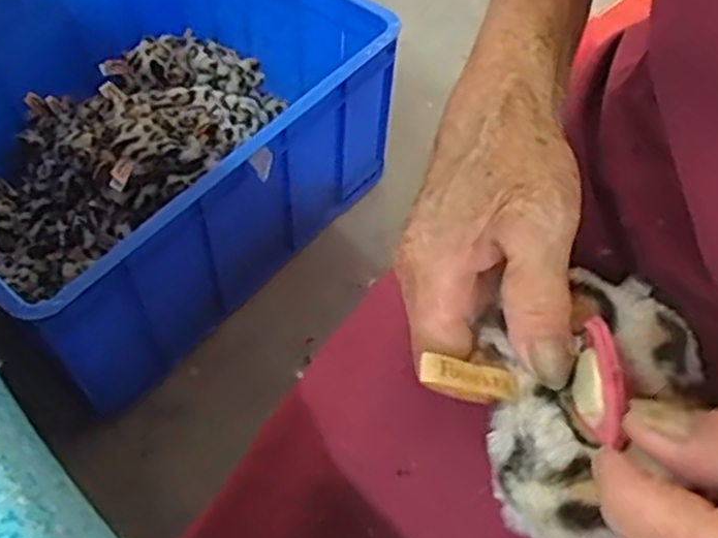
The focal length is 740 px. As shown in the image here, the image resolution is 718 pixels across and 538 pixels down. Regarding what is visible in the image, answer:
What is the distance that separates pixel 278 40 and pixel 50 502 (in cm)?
104.3

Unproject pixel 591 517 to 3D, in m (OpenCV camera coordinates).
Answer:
(0.069, 0.074, 0.234)

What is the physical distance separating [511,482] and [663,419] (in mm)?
56

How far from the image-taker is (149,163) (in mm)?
943

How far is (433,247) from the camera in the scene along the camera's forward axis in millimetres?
254

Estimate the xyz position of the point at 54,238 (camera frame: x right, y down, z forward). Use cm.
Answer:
(-42.3, -4.3, 99.8)

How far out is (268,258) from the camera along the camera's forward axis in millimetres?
1012

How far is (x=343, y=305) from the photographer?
105.4 cm

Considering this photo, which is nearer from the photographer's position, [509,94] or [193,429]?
[509,94]

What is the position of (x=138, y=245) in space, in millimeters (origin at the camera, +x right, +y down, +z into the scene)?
(-222, -24, 733)

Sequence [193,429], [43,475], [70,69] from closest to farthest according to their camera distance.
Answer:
[43,475], [193,429], [70,69]

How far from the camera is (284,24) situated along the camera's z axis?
3.542 ft

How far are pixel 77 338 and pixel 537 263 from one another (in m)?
0.643

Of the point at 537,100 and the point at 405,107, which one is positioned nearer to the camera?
the point at 537,100

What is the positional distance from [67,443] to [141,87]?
532 mm

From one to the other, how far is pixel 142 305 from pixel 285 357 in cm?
24.4

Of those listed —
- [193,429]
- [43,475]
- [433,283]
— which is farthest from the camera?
[193,429]

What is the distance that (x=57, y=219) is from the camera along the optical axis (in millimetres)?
999

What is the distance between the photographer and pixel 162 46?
42.24 inches

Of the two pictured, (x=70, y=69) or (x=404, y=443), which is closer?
(x=404, y=443)

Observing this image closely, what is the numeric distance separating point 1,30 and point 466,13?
2.637 ft

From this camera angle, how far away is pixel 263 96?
3.745 ft

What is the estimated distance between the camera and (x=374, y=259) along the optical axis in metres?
1.085
